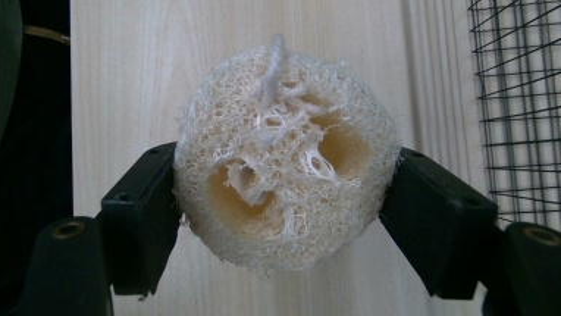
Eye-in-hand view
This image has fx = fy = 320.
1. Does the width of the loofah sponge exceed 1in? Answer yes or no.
Yes.
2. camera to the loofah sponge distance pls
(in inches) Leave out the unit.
3.1
